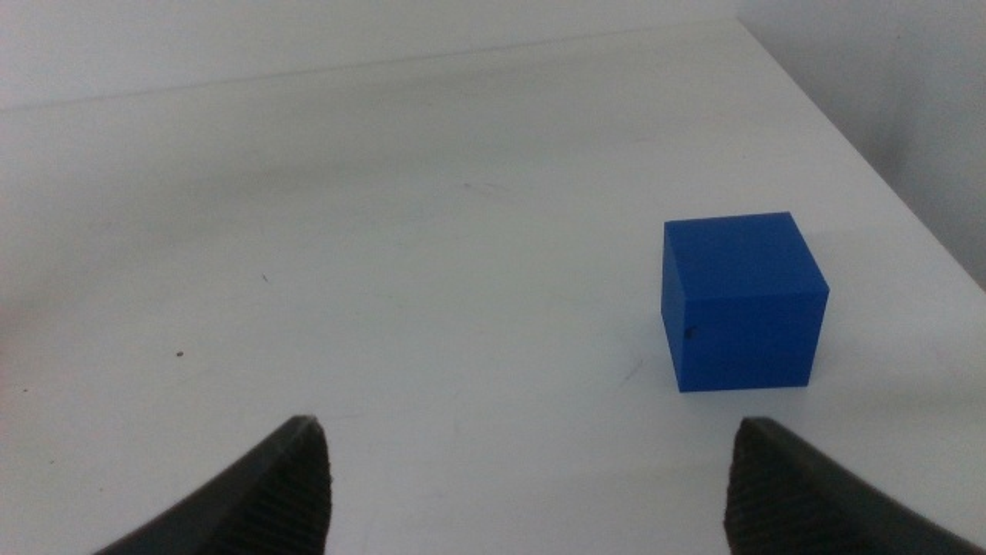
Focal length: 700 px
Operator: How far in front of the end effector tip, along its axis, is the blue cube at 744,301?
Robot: 13.6 cm
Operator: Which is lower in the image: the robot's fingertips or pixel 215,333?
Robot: The robot's fingertips
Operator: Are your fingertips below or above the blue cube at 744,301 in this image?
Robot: Below
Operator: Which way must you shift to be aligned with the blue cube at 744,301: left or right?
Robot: Right
